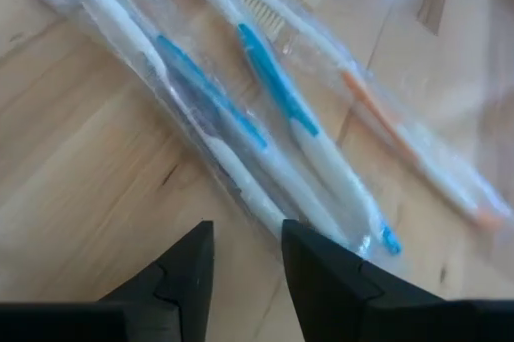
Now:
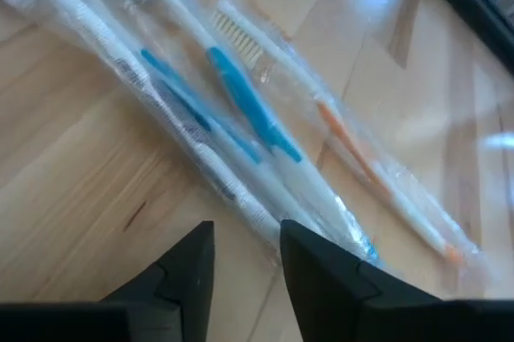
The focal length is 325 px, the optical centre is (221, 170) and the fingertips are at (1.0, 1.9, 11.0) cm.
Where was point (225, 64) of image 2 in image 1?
[248, 36]
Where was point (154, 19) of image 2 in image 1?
out of view
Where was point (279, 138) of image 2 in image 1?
[297, 110]
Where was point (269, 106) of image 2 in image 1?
[290, 78]
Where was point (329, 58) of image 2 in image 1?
[353, 27]
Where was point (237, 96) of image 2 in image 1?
[259, 69]
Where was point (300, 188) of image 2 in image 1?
[317, 162]
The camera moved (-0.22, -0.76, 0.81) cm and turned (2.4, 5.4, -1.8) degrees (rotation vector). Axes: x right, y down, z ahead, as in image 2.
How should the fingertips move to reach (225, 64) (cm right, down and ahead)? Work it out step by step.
In image 1: (248, 36)
Lens distortion: small
Corrected for the turn = (248, 36) rotated by (-2.4, -5.4, 1.8) degrees = (221, 53)
Parallax in y = 53 − 64 = -11 px
Pixels from centre = 53 − 170 = -117 px
Depth = (focal length × move down − pixels from centre × move ahead) / parallax = (325 × (-0.76) − (-117) × 0.81) / (-11) = (-247 − (-94.77)) / (-11) = -152.23 / (-11) = 13.8 cm
Right of the camera = (x − centre x) × depth / focal length = (225 − 221) × 13.8 / 325 = 0.2 cm
Down from the camera = (y − centre y) × depth / focal length = (64 − 170) × 13.8 / 325 = -4.5 cm
From the fingertips = (right, down, depth) − fingertips = (0.2, -4.5, 13.8) − (1.0, 1.9, 11.0) = (-0.8, -6.4, 2.8) cm
If I closed now, would that point be between the fingertips? no
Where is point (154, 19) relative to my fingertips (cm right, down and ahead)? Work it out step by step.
In image 1: out of view, so can't triangulate
Estimated depth ≈ 13.7 cm
Right of the camera = (x − centre x) × depth / focal length = (154 − 221) × 13.7 / 325 = -2.8 cm
Down from the camera = (y − centre y) × depth / focal length = (19 − 170) × 13.7 / 325 = -6.4 cm
From the fingertips = (right, down, depth) − fingertips = (-2.8, -6.4, 13.7) − (1.0, 1.9, 11.0) = (-3.8, -8.3, 2.7) cm
If I closed now, would that point be between the fingertips? no
